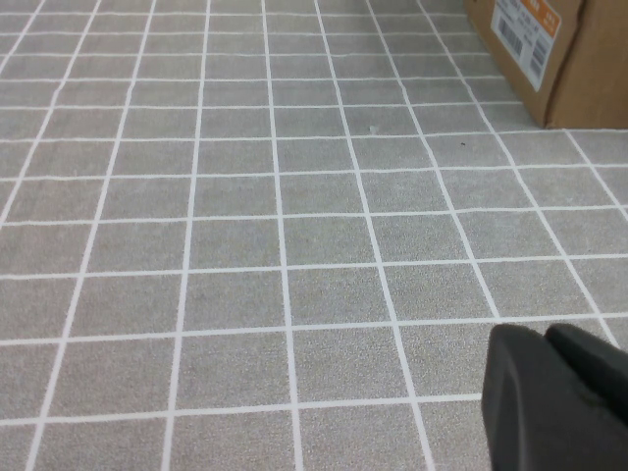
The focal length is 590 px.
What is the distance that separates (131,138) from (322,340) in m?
0.196

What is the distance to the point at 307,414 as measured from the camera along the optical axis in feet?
0.784

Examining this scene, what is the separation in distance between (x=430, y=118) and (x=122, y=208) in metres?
0.213

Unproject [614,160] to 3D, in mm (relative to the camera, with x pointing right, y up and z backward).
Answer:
(191, 56, -378)

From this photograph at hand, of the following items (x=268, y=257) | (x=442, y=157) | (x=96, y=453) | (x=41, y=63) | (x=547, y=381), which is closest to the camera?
(x=547, y=381)

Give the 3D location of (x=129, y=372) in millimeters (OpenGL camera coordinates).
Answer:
(-76, -52, -251)

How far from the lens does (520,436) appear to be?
2.98 inches

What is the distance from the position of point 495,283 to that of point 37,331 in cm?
21.5

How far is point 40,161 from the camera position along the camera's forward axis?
1.170ft

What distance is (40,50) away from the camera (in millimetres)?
459

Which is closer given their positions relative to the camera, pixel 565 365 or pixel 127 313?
pixel 565 365

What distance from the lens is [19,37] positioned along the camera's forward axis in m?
0.475

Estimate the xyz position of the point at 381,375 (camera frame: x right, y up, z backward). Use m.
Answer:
(0.030, -0.054, -0.254)

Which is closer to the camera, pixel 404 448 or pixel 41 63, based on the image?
pixel 404 448

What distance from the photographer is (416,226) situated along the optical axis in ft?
1.067

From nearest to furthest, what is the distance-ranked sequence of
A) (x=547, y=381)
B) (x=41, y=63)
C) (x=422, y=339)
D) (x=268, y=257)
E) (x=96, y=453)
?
(x=547, y=381) → (x=96, y=453) → (x=422, y=339) → (x=268, y=257) → (x=41, y=63)

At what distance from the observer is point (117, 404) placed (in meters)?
0.240

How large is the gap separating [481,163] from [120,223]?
0.217m

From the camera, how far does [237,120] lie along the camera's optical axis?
15.66 inches

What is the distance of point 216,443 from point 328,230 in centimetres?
13.2

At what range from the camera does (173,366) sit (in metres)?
0.254

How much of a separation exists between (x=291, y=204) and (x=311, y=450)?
0.149 meters

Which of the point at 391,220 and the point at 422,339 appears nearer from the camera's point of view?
the point at 422,339
